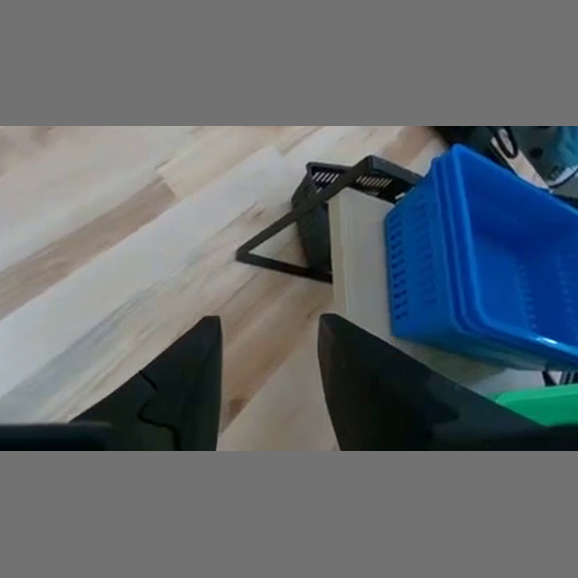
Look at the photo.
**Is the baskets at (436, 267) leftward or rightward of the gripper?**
right

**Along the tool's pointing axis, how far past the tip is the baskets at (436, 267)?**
14.5 centimetres

